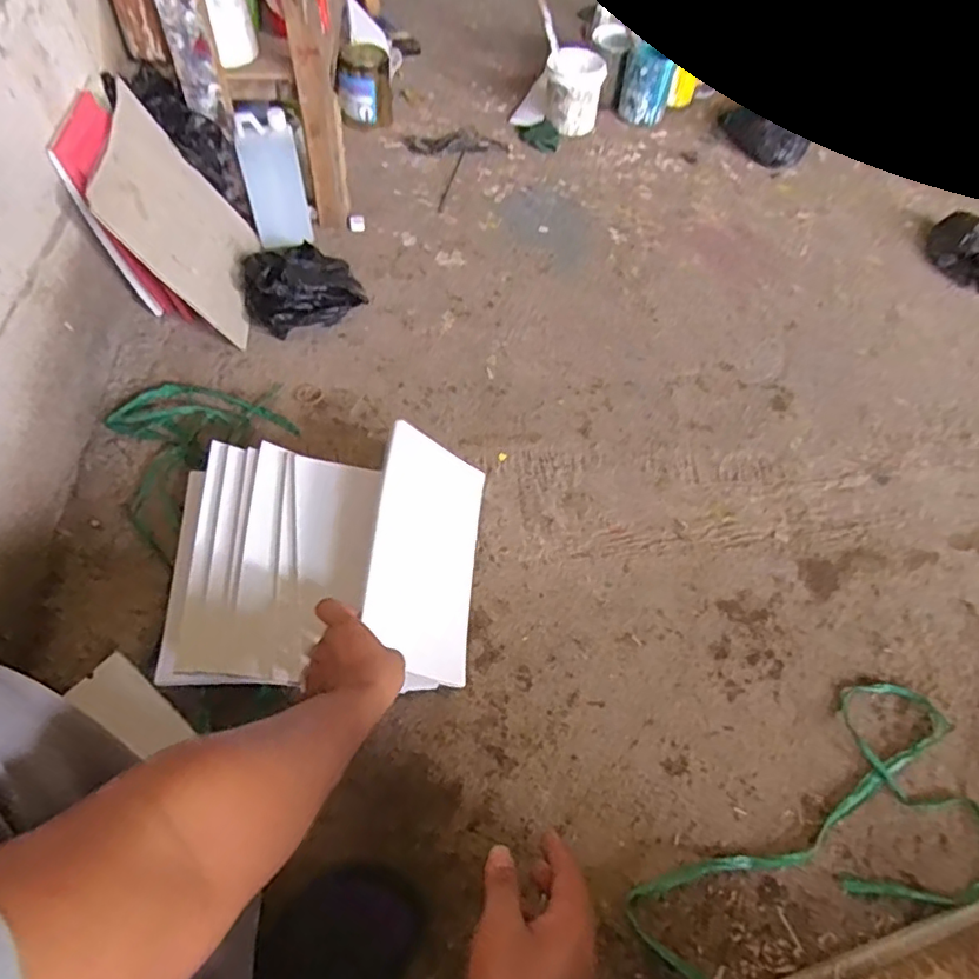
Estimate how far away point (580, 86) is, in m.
1.353
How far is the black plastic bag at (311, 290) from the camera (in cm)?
109.0
